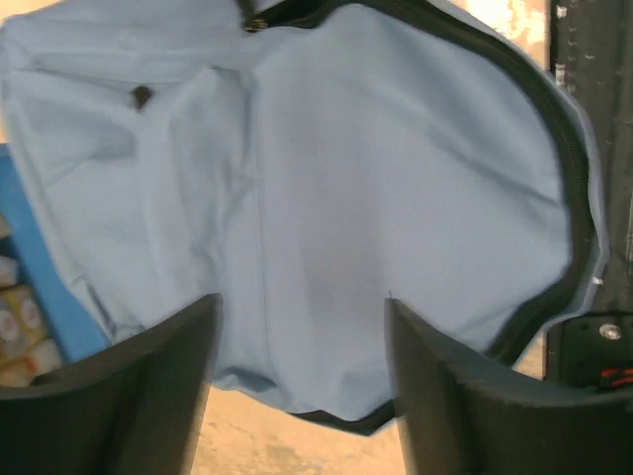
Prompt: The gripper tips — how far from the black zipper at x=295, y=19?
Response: 15 cm.

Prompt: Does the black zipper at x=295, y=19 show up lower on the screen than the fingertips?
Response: No.

